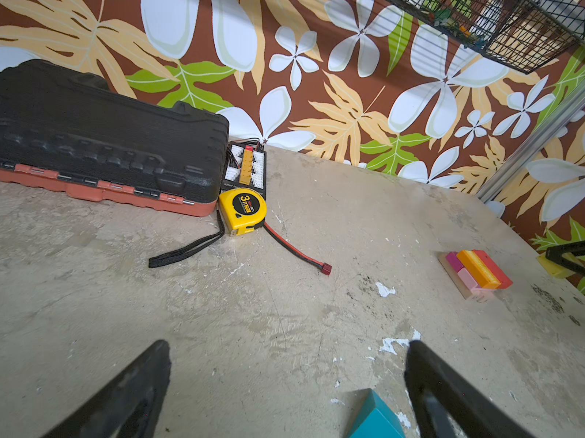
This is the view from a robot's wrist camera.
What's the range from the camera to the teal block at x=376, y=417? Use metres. Approximately 0.19 m.
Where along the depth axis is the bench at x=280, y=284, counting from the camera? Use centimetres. 28 cm or so.
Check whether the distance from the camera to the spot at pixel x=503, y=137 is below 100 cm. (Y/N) Y
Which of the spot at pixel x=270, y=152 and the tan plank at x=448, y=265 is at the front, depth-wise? The tan plank at x=448, y=265 sits closer.
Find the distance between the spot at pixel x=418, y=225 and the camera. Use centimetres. That's 50 cm.
